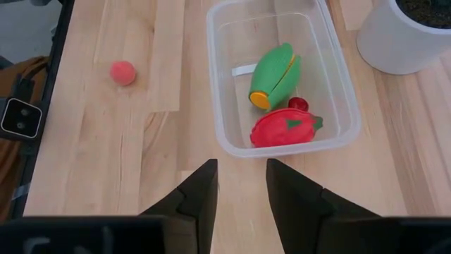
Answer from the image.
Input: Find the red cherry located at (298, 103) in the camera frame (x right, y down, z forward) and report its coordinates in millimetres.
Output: (84, -29, 260)
